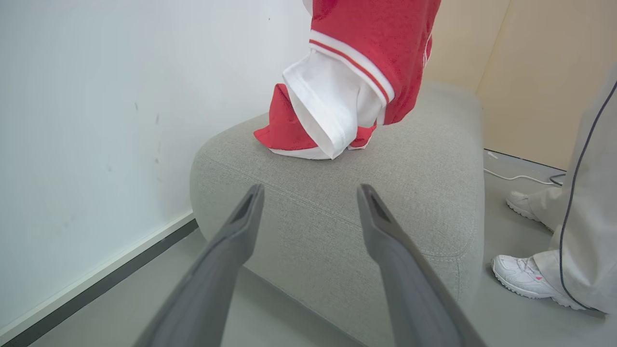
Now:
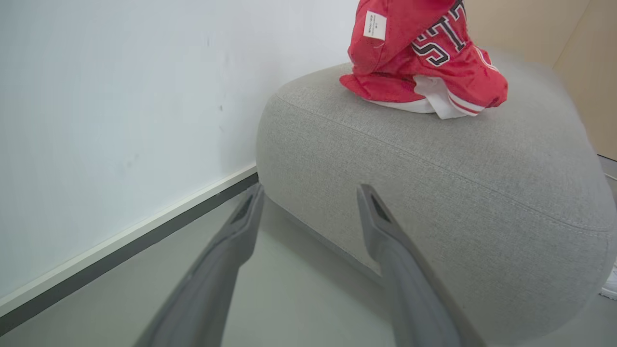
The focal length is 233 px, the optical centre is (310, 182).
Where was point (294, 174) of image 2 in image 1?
[221, 220]
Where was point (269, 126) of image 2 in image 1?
[196, 179]
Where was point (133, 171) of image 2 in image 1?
[71, 230]
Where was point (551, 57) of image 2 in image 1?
[473, 80]
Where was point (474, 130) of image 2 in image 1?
[357, 176]
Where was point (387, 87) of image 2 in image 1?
[285, 144]
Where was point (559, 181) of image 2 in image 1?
[418, 216]
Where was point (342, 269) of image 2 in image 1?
[282, 299]
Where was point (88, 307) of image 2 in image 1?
out of view
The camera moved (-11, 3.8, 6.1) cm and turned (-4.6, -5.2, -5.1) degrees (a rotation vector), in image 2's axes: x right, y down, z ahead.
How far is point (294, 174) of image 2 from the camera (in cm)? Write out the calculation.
In image 1: (221, 220)
Lens distortion: small
Without the rotation = (221, 220) rotated by (4.6, 5.2, 5.1) degrees = (243, 193)
Shift in x = 243 - 294 = -51 px
Pixels from centre = 243 - 310 = -67 px
Depth = (focal length × move right - pixels from centre × move ahead) / shift = (233 × (-11) - (-67) × 6.1) / (-51) = (-2563 - (-408.7)) / (-51) = -2154.3 / (-51) = 42.2 cm
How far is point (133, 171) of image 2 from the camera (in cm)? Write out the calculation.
In image 1: (71, 230)
Lens distortion: too large to triangulate
Depth by eye ≈ 41.2 cm
